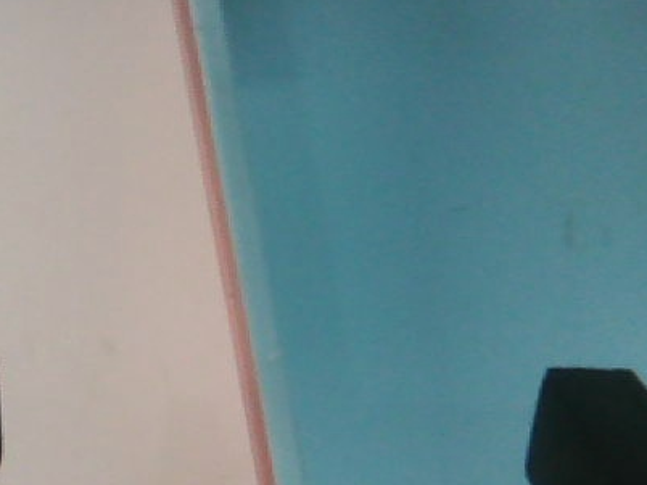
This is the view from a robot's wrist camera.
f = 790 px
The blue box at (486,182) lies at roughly 23.0 centimeters from the camera.
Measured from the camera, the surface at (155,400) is 21.6 centimeters away.
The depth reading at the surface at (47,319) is 21.0 centimeters.
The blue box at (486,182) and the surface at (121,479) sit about 13.1 centimeters from each other.
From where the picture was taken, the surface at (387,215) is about 22.3 centimeters away.
